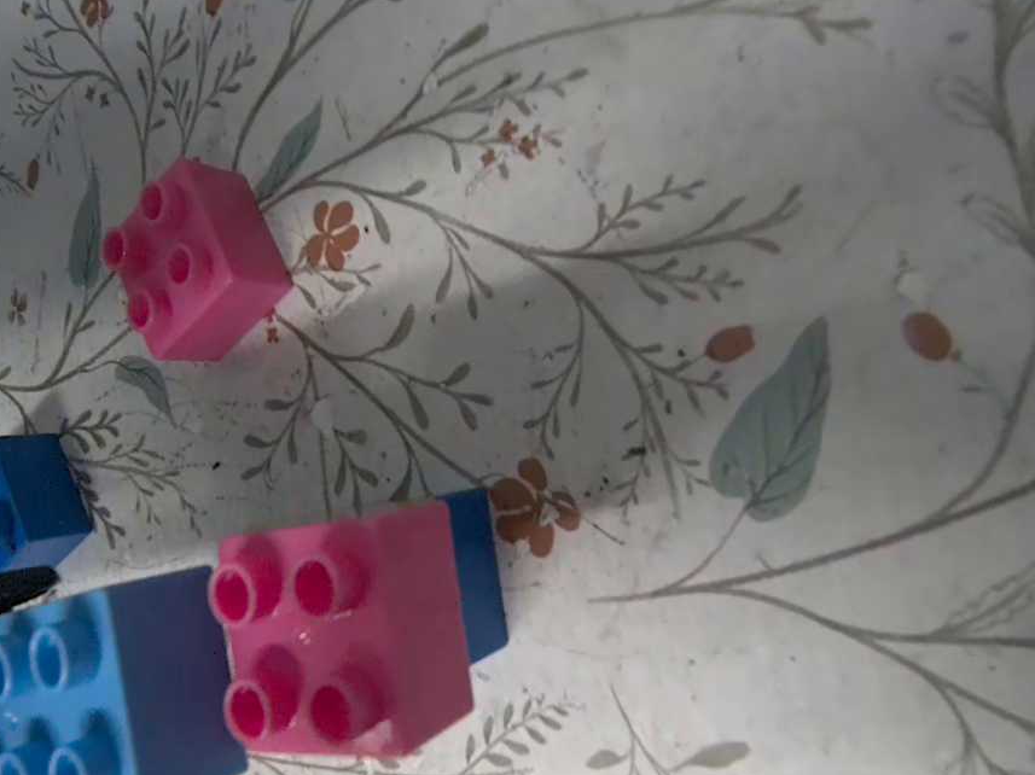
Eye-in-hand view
Swinging the camera to the left, is the pink brick near column 193, row 252 lost from view later or earlier than the middle of the current shot? -> later
Pulling the pink brick near column 193, row 252 to centre it in the picture: is the trailing edge its left or right side? -> left
